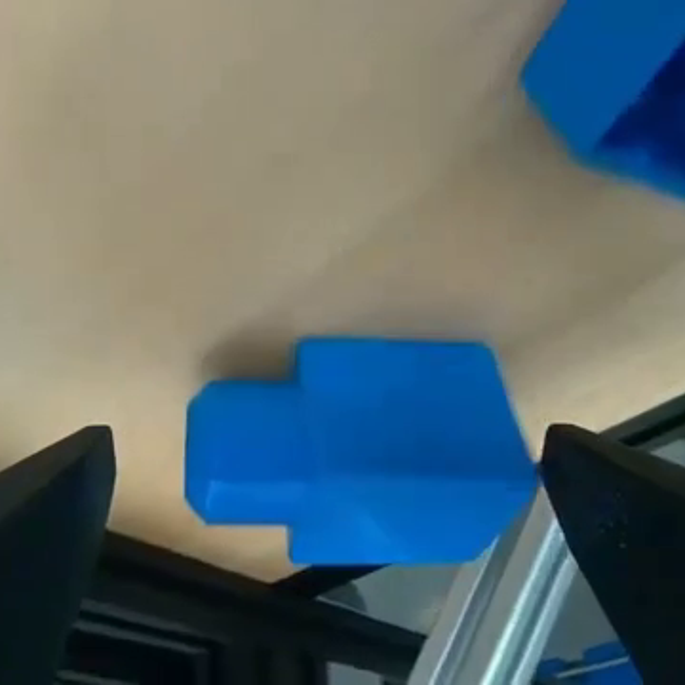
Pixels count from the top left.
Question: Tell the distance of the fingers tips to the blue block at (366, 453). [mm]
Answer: approx. 12 mm

